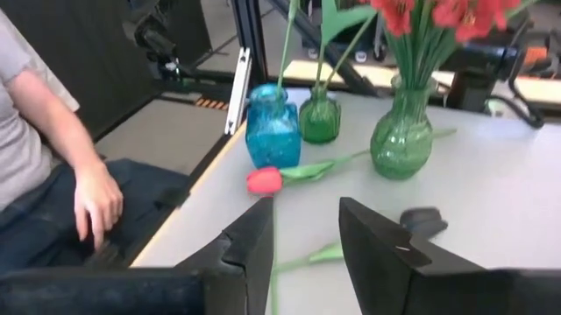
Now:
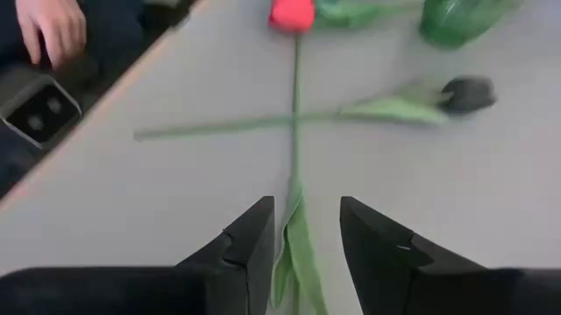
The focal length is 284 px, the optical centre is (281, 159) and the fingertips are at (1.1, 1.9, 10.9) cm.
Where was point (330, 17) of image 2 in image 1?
[294, 178]
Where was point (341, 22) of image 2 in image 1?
[305, 179]
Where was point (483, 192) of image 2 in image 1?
out of view
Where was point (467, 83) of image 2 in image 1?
[415, 215]
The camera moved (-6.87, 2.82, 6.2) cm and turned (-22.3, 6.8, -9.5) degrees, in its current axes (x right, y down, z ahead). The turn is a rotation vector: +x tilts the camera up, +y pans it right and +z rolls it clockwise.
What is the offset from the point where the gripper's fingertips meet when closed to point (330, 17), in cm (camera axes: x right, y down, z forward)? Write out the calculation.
Match in image 1: (294, 178)
Lens distortion: small
Without the rotation = (294, 178) rotated by (22.3, -6.8, 9.5) degrees = (266, 64)
Disparity in x = 266 - 330 = -64 px
Pixels from centre = 266 - 281 = -15 px
Depth = (focal length × move right - pixels from centre × move ahead) / disparity = (284 × (-6.87) - (-15) × 6.2) / (-64) = (-1951.08 - (-93)) / (-64) = -1858.08 / (-64) = 29.0 cm
Right of the camera = (x - centre x) × depth / focal length = (330 - 281) × 29.0 / 284 = 5.0 cm
Down from the camera = (y - centre y) × depth / focal length = (17 - 159) × 29.0 / 284 = -14.5 cm
Offset = (right, down, depth) - fingertips = (5.0, -14.5, 29.0) - (1.1, 1.9, 10.9) = (3.9, -16.4, 18.1) cm
If I closed now, would that point be between the fingertips? no
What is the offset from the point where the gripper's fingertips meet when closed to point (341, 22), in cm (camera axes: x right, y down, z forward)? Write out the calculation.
Match in image 1: (305, 179)
Lens distortion: small
Without the rotation = (305, 179) rotated by (22.3, -6.8, 9.5) degrees = (277, 67)
Disparity in x = 277 - 341 = -64 px
Pixels from centre = 277 - 281 = -4 px
Depth = (focal length × move right - pixels from centre × move ahead) / disparity = (284 × (-6.87) - (-4) × 6.2) / (-64) = (-1951.08 - (-24.8)) / (-64) = -1926.28 / (-64) = 30.1 cm
Right of the camera = (x - centre x) × depth / focal length = (341 - 281) × 30.1 / 284 = 6.4 cm
Down from the camera = (y - centre y) × depth / focal length = (22 - 159) × 30.1 / 284 = -14.5 cm
Offset = (right, down, depth) - fingertips = (6.4, -14.5, 30.1) - (1.1, 1.9, 10.9) = (5.3, -16.4, 19.2) cm
If I closed now, would that point be between the fingertips? no
